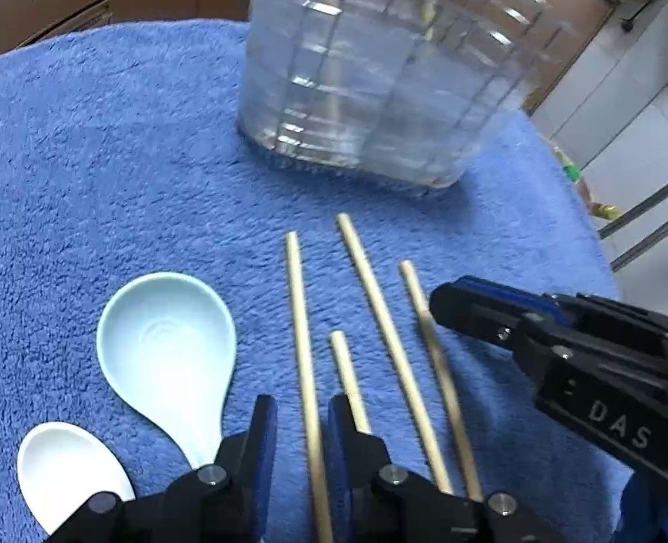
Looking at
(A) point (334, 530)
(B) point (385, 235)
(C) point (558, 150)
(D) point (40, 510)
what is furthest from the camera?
(C) point (558, 150)

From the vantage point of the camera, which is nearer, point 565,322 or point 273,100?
point 565,322

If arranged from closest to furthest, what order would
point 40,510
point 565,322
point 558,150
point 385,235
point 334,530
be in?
point 40,510
point 334,530
point 565,322
point 385,235
point 558,150

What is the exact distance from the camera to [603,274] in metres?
0.264

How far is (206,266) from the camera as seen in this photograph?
15.2cm

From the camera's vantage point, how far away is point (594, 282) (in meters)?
0.251

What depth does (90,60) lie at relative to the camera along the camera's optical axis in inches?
7.83

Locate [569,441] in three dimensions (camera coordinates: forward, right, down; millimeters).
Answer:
(170, 150, 99)

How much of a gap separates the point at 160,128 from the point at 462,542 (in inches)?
9.10

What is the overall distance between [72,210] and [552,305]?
0.232 meters

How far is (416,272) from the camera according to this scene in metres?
0.187

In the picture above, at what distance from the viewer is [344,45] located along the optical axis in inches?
5.24

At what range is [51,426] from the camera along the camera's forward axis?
0.276 feet

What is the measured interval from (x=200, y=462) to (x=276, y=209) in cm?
12.2

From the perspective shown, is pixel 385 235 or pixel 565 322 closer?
pixel 565 322

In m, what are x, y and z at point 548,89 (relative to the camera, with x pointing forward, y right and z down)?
(0.822, 0.631, -0.545)

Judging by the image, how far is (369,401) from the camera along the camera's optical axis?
0.146 m

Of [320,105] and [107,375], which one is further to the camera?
[320,105]

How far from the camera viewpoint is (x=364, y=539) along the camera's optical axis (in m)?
0.062

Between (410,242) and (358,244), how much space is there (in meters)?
0.035

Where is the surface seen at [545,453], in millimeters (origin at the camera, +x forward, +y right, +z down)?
(161, 125, 99)

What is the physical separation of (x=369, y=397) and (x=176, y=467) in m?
0.084

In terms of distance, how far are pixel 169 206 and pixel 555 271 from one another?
0.258 metres
